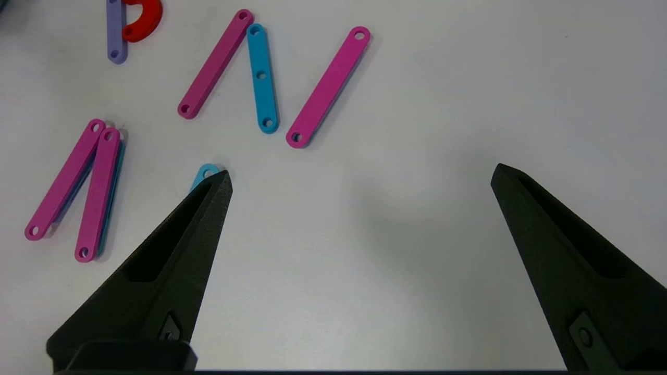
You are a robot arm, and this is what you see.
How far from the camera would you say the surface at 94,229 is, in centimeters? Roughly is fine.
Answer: The camera is 31 centimeters from the surface at 94,229.
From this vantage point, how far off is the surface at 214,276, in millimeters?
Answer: Around 292 millimeters.
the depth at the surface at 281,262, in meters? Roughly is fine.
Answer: The surface at 281,262 sits about 0.29 meters away.
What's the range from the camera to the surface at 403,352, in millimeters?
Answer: Estimated at 255 millimeters.
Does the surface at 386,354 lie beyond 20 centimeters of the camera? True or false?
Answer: True
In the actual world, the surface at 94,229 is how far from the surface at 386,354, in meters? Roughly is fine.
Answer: 0.28 meters or so.
